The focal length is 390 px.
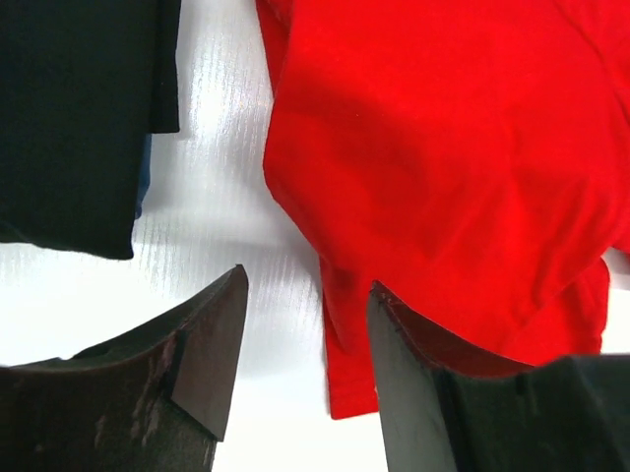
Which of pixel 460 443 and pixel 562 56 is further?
pixel 562 56

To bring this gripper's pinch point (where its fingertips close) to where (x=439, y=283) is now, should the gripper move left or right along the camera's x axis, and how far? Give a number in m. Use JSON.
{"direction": "right", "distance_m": 0.063}

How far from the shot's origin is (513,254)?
183mm

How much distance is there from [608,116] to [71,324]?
259 mm

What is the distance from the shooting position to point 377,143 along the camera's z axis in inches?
5.42

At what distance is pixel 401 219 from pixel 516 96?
6.9 centimetres

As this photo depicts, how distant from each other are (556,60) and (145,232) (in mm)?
192

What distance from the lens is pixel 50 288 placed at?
16.3cm

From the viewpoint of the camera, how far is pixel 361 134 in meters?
0.136

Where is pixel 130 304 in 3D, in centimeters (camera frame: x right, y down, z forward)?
(-8.4, 2.9, 17.2)

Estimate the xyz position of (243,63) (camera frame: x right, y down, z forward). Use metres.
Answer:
(-0.031, -0.073, 0.158)

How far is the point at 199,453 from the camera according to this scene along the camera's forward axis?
0.341ft

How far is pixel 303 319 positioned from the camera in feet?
0.628

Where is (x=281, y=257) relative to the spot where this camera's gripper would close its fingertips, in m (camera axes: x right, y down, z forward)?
(-0.011, -0.011, 0.033)

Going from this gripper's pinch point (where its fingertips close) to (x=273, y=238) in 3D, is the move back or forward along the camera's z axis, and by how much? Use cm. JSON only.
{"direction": "forward", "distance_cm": 3.0}

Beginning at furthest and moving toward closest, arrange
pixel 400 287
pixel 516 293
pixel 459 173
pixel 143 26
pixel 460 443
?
1. pixel 516 293
2. pixel 400 287
3. pixel 459 173
4. pixel 143 26
5. pixel 460 443

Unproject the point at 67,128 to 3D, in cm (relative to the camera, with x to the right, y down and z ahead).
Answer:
(-7.6, -3.4, 11.6)

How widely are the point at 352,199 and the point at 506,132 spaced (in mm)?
69

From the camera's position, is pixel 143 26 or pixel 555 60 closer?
pixel 143 26

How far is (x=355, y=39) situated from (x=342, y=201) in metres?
0.056

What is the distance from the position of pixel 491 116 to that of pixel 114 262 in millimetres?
167

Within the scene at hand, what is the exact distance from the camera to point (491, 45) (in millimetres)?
147

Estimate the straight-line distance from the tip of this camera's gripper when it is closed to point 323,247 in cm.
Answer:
2.0

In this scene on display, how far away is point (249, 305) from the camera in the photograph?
0.603 ft

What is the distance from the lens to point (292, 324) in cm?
19.1

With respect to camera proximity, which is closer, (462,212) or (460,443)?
(460,443)

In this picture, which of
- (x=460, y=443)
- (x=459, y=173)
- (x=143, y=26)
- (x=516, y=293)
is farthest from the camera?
(x=516, y=293)
